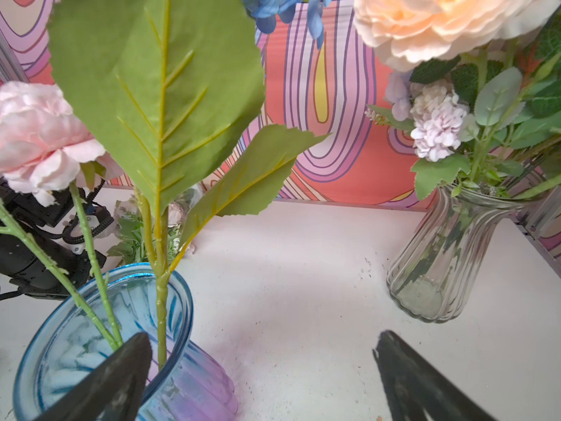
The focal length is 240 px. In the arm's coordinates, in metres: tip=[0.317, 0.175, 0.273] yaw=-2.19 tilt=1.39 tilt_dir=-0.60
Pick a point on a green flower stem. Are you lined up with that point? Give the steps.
Green flower stem: pixel (98, 278)
Spot straight below the gripper: below the image
Offset right in the image: about -0.121 m
Offset up in the image: about 0.065 m
Image right, in the arm's axes = (cos(yaw), sin(yaw)) = (cos(-2.19), sin(-2.19)) = (-0.580, -0.814)
Image up, in the arm's axes = (-sin(yaw), cos(yaw)) = (0.814, -0.580)
Move = offset right * image right + offset up * image up = -0.121 * (-0.580, -0.814) + 0.065 * (0.814, -0.580) = (0.123, 0.061) m
New position = tip + move = (0.317, 0.175) + (0.123, 0.061) = (0.440, 0.236) m
Length of the move = sqrt(0.123^2 + 0.061^2) = 0.137 m
Lined up (within 0.02 m)? 0.137 >= 0.02, so no
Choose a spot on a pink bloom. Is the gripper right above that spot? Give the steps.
Pink bloom: pixel (30, 141)
Spot straight below the gripper: below the image
Offset right in the image: about -0.120 m
Offset up in the image: about 0.079 m
Image right, in the arm's axes = (cos(yaw), sin(yaw)) = (cos(-2.19), sin(-2.19)) = (-0.580, -0.814)
Image up, in the arm's axes = (-sin(yaw), cos(yaw)) = (0.814, -0.580)
Move = offset right * image right + offset up * image up = -0.120 * (-0.580, -0.814) + 0.079 * (0.814, -0.580) = (0.134, 0.052) m
New position = tip + move = (0.317, 0.175) + (0.134, 0.052) = (0.451, 0.227) m
Length of the move = sqrt(0.134^2 + 0.052^2) = 0.144 m
Lined up (within 0.02 m)? 0.144 >= 0.02, so no
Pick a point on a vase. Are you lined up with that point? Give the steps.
Vase: pixel (434, 268)
Spot straight below the gripper: below the image
Offset right in the image: about 0.221 m
Offset up in the image: about 0.161 m
Image right, in the arm's axes = (cos(yaw), sin(yaw)) = (cos(-2.19), sin(-2.19)) = (-0.580, -0.814)
Image up, in the arm's axes = (-sin(yaw), cos(yaw)) = (0.814, -0.580)
Move = offset right * image right + offset up * image up = 0.221 * (-0.580, -0.814) + 0.161 * (0.814, -0.580) = (0.003, -0.273) m
New position = tip + move = (0.317, 0.175) + (0.003, -0.273) = (0.320, -0.098) m
Length of the move = sqrt(0.003^2 + (-0.273)^2) = 0.273 m
Lined up (within 0.02 m)? 0.273 >= 0.02, so no
